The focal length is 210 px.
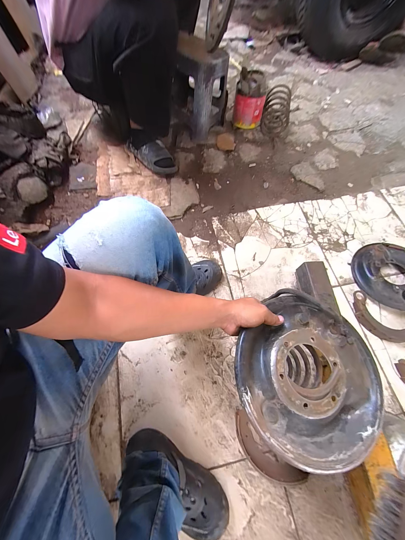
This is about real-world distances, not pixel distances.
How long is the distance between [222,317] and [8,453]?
0.300 meters

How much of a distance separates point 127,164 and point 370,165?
3.749ft

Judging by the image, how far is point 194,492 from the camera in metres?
0.470

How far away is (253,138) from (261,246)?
612 mm

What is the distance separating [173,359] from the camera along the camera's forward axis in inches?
25.59

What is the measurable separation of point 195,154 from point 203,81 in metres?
0.269

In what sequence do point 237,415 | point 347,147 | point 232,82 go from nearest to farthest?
point 237,415 → point 347,147 → point 232,82

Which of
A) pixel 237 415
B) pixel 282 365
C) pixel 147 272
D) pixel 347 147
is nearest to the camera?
pixel 147 272

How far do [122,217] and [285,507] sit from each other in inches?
30.60

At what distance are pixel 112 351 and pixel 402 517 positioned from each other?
390mm

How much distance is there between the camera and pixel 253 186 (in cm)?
94.6

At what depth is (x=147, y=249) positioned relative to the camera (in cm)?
29.9

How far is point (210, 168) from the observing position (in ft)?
3.205

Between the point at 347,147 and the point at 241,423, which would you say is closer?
the point at 241,423

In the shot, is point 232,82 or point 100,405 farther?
point 232,82

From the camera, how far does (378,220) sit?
0.870 metres

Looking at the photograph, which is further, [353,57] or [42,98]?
[353,57]

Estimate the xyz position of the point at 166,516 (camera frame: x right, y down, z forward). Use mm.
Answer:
(-63, 434, 365)

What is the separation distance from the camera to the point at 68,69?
0.697 metres

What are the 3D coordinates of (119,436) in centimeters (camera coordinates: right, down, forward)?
(-22.7, 45.5, 56.9)

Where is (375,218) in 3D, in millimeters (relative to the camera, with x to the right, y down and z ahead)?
(729, -219, 877)

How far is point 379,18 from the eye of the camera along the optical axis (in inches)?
44.27

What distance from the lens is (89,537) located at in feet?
0.793
